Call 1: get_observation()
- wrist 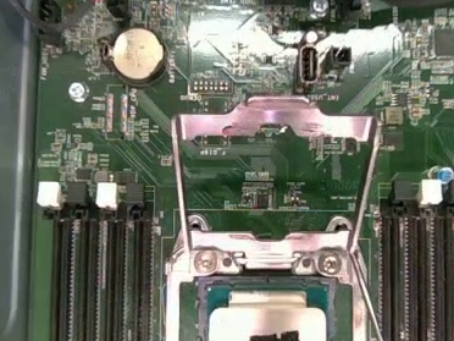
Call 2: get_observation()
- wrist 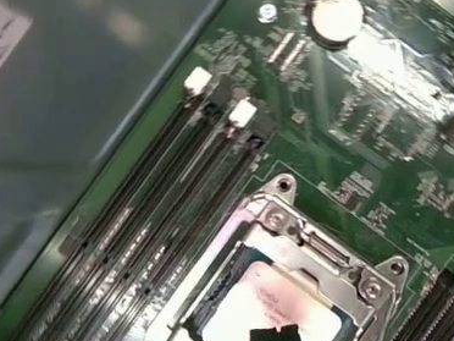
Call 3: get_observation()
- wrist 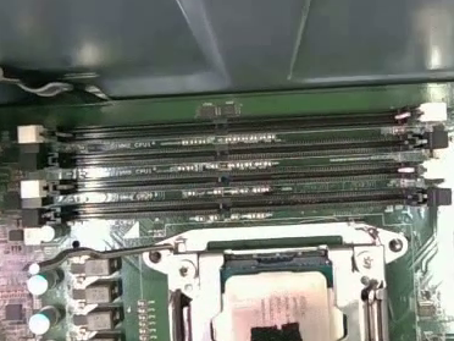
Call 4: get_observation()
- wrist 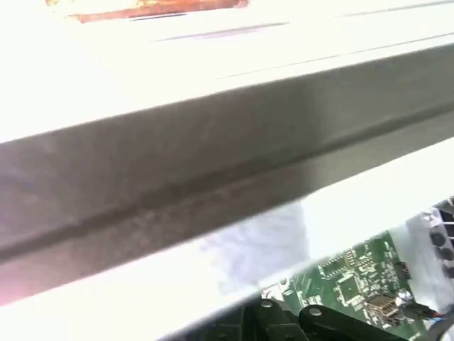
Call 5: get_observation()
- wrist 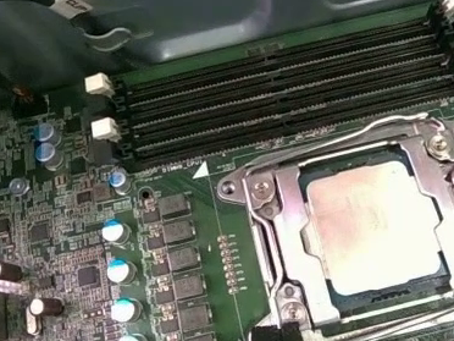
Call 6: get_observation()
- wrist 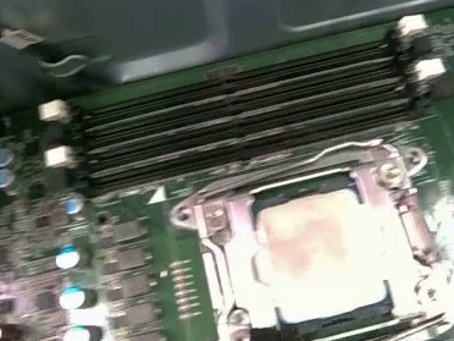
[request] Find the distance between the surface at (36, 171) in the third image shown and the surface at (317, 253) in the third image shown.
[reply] The distance separating the surface at (36, 171) in the third image shown and the surface at (317, 253) in the third image shown is roughly 4.3 inches.
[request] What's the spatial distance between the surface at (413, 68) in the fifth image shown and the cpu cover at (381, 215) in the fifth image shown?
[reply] The direct distance between the surface at (413, 68) in the fifth image shown and the cpu cover at (381, 215) in the fifth image shown works out to 2.5 inches.
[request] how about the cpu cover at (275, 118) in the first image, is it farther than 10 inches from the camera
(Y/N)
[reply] N
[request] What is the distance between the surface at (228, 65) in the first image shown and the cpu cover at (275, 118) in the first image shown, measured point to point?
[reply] A straight line from the surface at (228, 65) in the first image shown to the cpu cover at (275, 118) in the first image shown would be 1.1 inches long.
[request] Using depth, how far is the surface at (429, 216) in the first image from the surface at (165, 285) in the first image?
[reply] The real-world distance between the surface at (429, 216) in the first image and the surface at (165, 285) in the first image is approximately 4.0 inches.
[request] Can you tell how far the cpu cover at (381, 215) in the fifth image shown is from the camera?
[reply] The camera is separated from the cpu cover at (381, 215) in the fifth image shown by 6.8 inches.
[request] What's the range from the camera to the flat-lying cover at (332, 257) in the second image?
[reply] Measured from the camera, the flat-lying cover at (332, 257) in the second image is 7.4 inches away.
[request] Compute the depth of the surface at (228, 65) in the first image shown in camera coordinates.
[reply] The surface at (228, 65) in the first image shown sits 7.5 inches from the camera.
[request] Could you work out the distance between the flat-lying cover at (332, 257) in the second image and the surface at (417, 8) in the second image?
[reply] The straight-line distance between the flat-lying cover at (332, 257) in the second image and the surface at (417, 8) in the second image is 4.2 inches.
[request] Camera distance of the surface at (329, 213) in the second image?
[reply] Along the camera's viewing axis, the surface at (329, 213) in the second image is 7.6 inches out.
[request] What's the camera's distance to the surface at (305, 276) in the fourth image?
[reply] The distance between the lens and the surface at (305, 276) in the fourth image is 7.3 inches.
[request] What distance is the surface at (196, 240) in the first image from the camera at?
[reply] The surface at (196, 240) in the first image is at a depth of 7.3 inches.
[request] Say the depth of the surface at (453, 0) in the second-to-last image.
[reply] The depth of the surface at (453, 0) in the second-to-last image is 7.3 inches.
